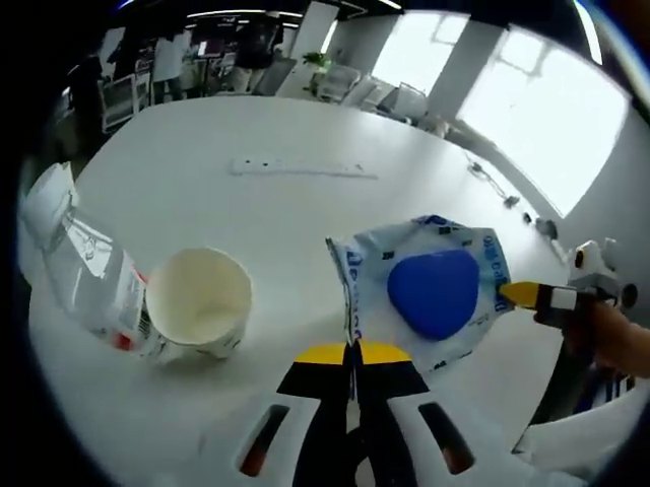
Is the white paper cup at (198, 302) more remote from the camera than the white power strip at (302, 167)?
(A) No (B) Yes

(A)

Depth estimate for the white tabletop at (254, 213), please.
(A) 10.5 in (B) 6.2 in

(A)

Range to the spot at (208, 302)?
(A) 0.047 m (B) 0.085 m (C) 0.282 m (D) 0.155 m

(D)

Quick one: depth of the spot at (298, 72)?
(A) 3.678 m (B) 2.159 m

(B)

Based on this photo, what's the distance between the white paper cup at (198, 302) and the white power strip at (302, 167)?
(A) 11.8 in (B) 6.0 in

(A)

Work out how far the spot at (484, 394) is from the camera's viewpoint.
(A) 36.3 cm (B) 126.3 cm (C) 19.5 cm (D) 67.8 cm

(C)

